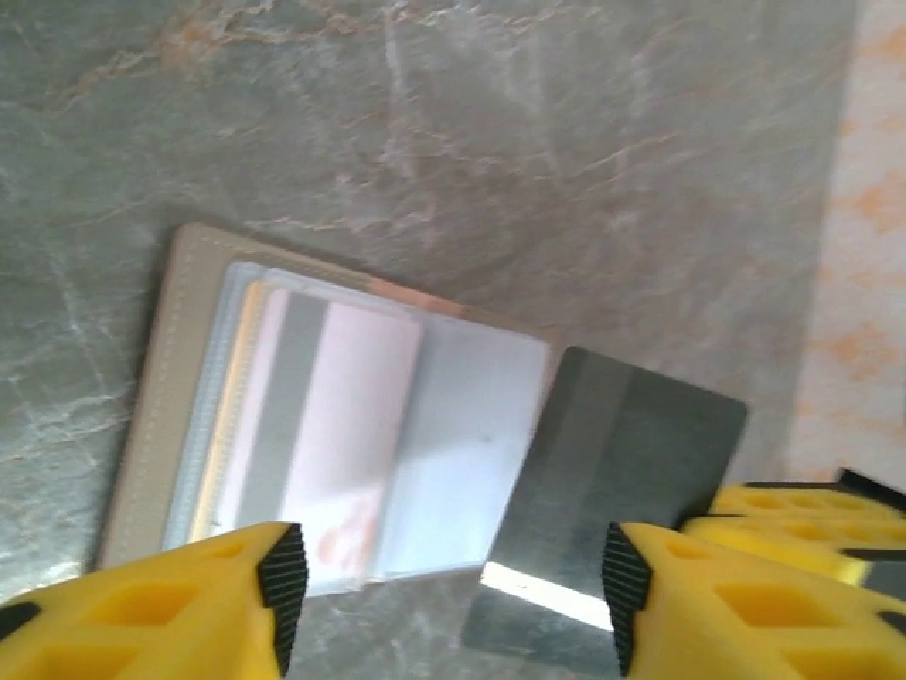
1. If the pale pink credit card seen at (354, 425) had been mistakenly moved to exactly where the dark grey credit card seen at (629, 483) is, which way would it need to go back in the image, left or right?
left
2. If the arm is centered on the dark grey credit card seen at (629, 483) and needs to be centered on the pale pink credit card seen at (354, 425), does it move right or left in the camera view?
left
